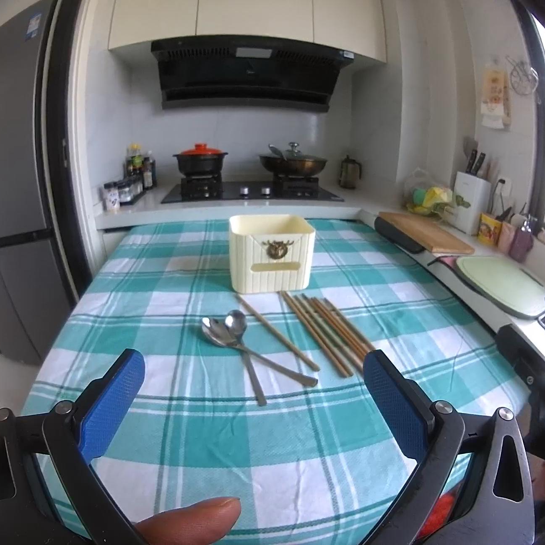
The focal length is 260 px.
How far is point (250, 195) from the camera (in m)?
1.012
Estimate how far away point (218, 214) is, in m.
0.885
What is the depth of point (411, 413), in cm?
6.5
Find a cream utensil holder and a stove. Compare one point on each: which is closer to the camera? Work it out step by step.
Cream utensil holder: pixel (270, 248), depth ≈ 47.1 cm
Stove: pixel (205, 188), depth ≈ 105.9 cm
Comparison: 47.1 < 105.9
Answer: cream utensil holder
